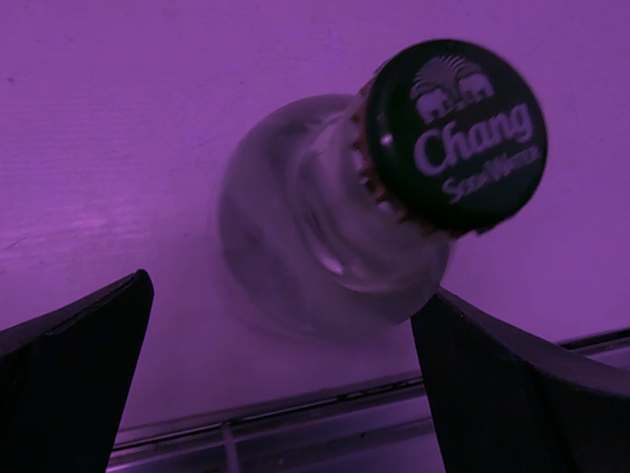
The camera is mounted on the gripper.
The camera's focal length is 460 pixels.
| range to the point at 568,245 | 27 centimetres. |
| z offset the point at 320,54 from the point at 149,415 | 5 centimetres. |
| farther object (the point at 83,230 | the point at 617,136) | The point at 617,136. |
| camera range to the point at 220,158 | 23 centimetres. |
